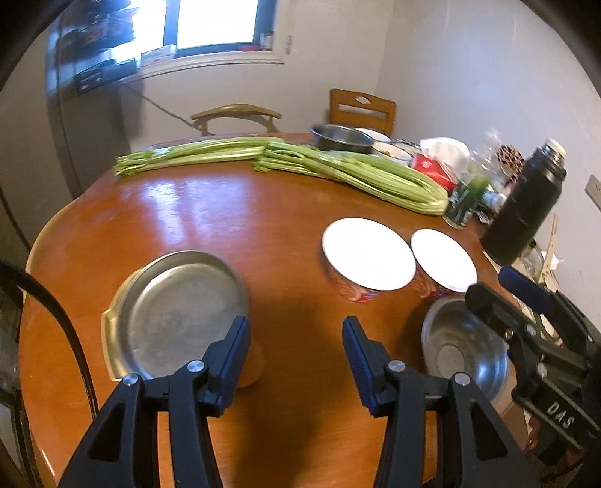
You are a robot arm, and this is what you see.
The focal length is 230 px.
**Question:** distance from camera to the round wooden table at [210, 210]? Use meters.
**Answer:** 0.348

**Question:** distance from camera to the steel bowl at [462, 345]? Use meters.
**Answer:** 0.230

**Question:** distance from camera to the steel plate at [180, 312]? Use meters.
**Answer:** 0.198

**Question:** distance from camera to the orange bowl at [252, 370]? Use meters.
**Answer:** 0.175

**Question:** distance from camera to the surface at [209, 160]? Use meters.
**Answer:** 0.452

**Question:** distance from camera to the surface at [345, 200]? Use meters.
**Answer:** 0.413

